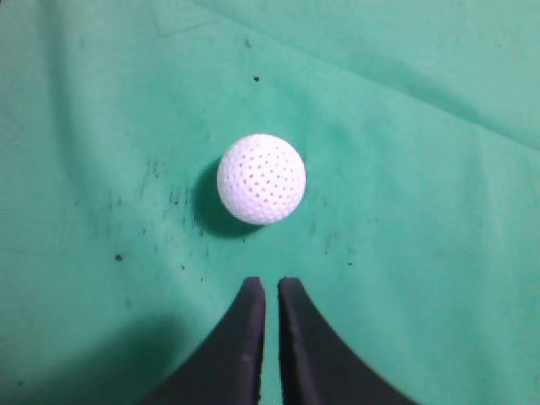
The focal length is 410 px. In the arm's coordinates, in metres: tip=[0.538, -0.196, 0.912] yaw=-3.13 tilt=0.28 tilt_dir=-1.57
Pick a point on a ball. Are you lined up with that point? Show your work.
Ball: pixel (261, 179)
Where the gripper would land: (265, 224)
Gap right in the image ≈ -0.001 m
Gap up in the image ≈ 0.020 m
Image right, in the arm's axes = (cos(yaw), sin(yaw)) = (cos(-3.13), sin(-3.13)) = (-1.000, -0.012)
Image up, in the arm's axes = (-sin(yaw), cos(yaw)) = (0.012, -1.000)
Move = gap right × image right + gap up × image up = -0.001 × (-1.000, -0.012) + 0.020 × (0.012, -1.000) = (0.001, -0.020) m
Target = tip + move = (0.538, -0.196) + (0.001, -0.020) = (0.539, -0.216) m
Length of the move = √(0.001² + (-0.020)²) = 0.02002 m
Lined up (within 0.02 m)? 0.02002 ≥ 0.02, so no
